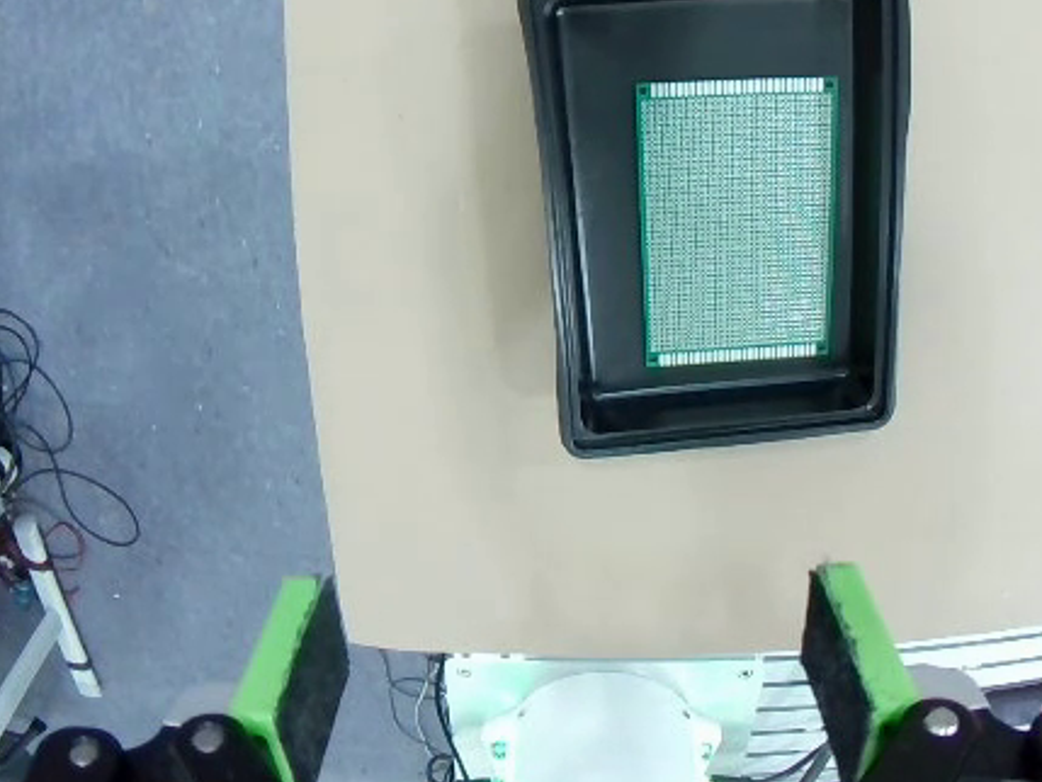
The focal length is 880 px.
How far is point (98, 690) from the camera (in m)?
1.687
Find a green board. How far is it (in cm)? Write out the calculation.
Location: (737, 151)
Edge pixels: (639, 224), (834, 219)
Span in pixels = √((834 − 639)² + (224 − 219)²) = 195 px
Real span ≈ 8.1 cm
Depth = focal length × real span ÷ span in pixels = 880 × 8.1 ÷ 195 = 36.6 cm
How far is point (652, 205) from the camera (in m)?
0.346
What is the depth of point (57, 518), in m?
1.508
